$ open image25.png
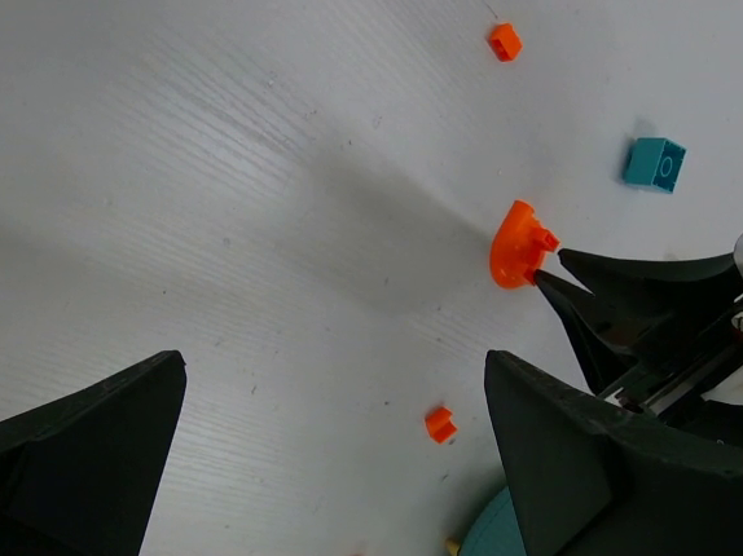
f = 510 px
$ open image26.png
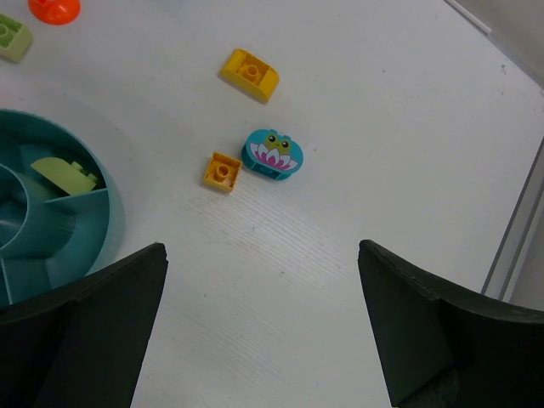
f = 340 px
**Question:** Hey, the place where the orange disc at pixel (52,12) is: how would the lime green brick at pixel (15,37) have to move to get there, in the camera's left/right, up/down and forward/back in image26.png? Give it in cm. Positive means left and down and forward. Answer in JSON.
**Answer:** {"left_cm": -1.7, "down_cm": -3.9, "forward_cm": 2.6}

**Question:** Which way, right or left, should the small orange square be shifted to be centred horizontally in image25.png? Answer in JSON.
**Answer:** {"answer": "left"}

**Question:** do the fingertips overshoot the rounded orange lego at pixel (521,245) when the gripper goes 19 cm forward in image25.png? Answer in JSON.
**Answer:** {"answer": true}

